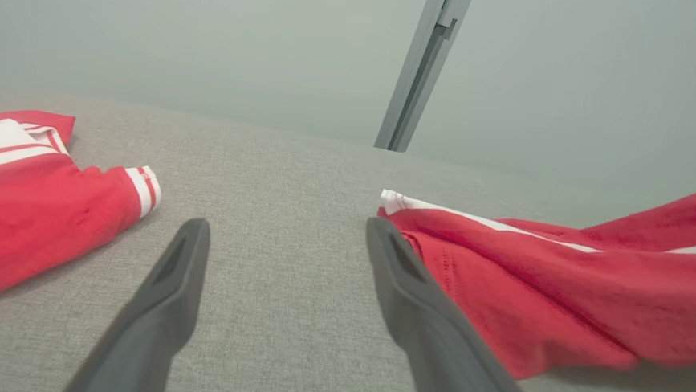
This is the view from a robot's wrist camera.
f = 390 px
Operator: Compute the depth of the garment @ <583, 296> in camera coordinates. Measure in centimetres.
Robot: 23.9 centimeters.
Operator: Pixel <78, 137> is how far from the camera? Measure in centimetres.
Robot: 30.5 centimeters.
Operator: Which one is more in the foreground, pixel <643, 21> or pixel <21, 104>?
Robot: Pixel <21, 104>.
